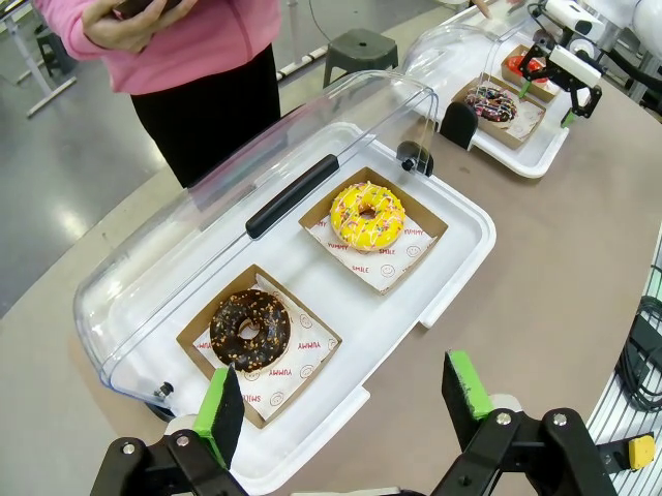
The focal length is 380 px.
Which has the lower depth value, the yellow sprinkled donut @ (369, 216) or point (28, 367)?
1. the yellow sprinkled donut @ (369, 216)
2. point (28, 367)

1

